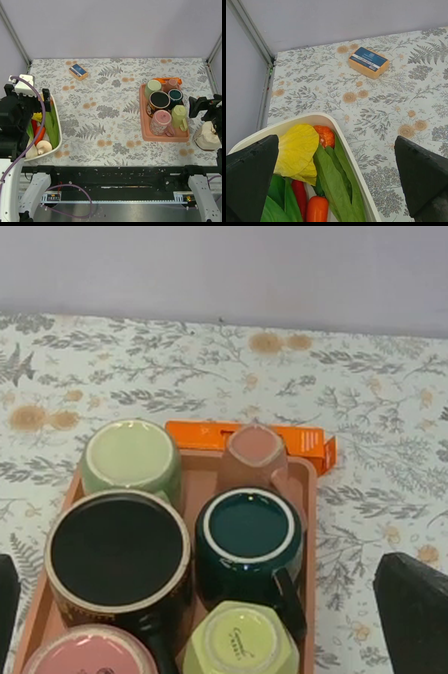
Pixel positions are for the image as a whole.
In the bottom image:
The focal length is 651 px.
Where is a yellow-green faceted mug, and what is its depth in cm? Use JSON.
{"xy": [240, 649], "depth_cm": 40.7}
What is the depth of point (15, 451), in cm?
67.7
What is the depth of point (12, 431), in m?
0.694
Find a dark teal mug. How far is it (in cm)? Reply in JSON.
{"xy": [249, 541], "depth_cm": 48.7}
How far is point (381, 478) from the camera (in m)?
0.650
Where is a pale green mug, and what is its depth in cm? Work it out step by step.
Location: (131, 457)
Edge pixels: (84, 451), (181, 466)
Apparent span = √((181 - 84)² + (466 - 451)²) = 98 px
Physical span ≈ 8.0 cm
Depth = focal length · physical span / apparent span = 651 · 8.0 / 98 = 53.1 cm
